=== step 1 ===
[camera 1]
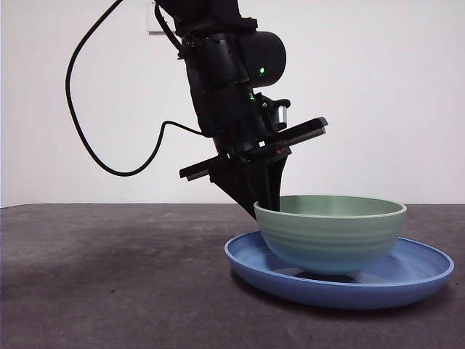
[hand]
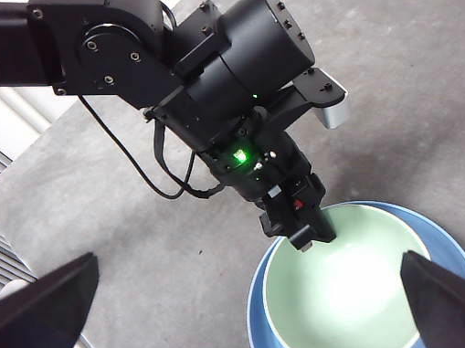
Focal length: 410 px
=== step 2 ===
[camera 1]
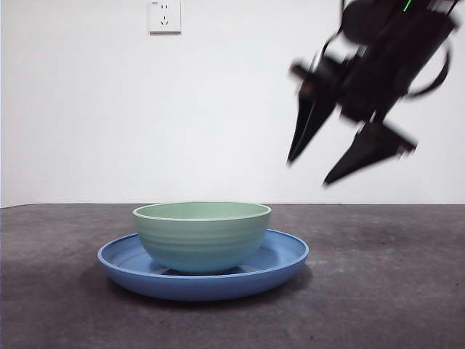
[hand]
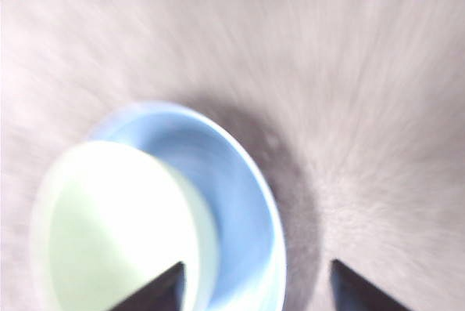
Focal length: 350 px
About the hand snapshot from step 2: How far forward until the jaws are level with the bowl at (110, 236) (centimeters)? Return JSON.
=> {"result_cm": 13.0}
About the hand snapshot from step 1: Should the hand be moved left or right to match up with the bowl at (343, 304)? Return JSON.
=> {"result": "right"}
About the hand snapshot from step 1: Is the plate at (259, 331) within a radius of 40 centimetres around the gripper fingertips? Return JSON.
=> {"result": true}
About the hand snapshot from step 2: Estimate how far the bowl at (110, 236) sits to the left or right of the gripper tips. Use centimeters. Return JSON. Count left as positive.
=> {"left_cm": 11.0}
